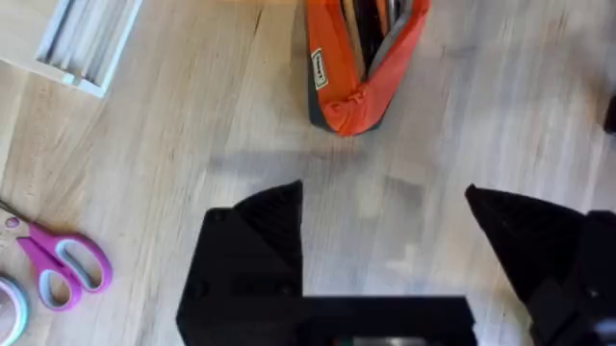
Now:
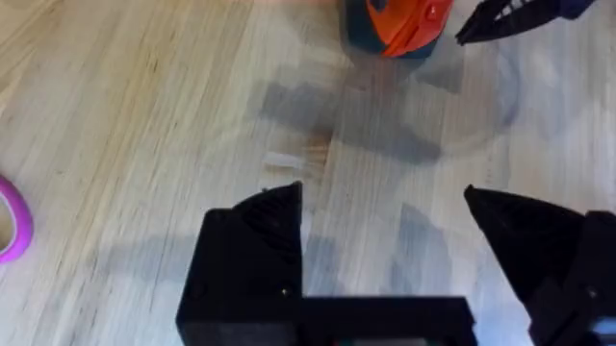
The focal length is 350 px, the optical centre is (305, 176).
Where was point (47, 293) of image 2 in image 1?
[125, 309]
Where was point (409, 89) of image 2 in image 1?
[362, 155]
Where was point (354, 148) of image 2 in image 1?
[316, 206]
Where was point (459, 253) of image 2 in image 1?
[391, 281]
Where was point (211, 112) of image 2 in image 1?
[212, 187]
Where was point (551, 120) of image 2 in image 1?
[486, 171]
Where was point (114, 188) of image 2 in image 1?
[155, 244]
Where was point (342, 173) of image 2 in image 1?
[306, 226]
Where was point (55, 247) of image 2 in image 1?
[125, 282]
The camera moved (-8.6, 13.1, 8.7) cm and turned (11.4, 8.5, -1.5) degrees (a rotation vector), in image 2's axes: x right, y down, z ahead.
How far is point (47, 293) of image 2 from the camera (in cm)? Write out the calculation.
Same point in image 1: (125, 309)
Lens distortion: small
Without the rotation = (125, 309) rotated by (-11.4, -8.5, 1.5) degrees = (22, 409)
Parallax in y = 409 - 293 = 116 px
Pixels from centre = 409 - 176 = 233 px
Depth = (focal length * move down - pixels from centre * move ahead) / parallax = (350 * 13.1 - 233 * 8.7) / 116 = (4585 - 2027.1) / 116 = 2557.9 / 116 = 22.1 cm
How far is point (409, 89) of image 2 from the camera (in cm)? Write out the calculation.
Same point in image 1: (362, 155)
Lens distortion: small
Without the rotation = (362, 155) rotated by (-11.4, -8.5, 1.5) degrees = (309, 226)
Parallax in y = 226 - 89 = 137 px
Pixels from centre = 226 - 176 = 50 px
Depth = (focal length * move down - pixels from centre * move ahead) / parallax = (350 * 13.1 - 50 * 8.7) / 137 = (4585 - 435) / 137 = 4150 / 137 = 30.3 cm
